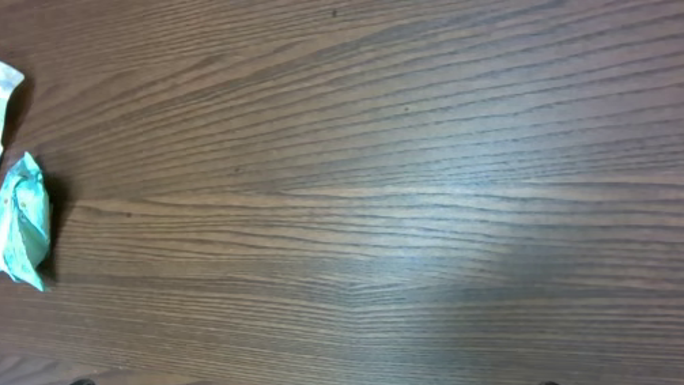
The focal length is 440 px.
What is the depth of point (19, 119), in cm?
46.1
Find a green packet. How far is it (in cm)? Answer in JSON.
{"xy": [15, 244], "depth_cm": 41.4}
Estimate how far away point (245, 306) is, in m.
0.375
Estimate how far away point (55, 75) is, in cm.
44.3
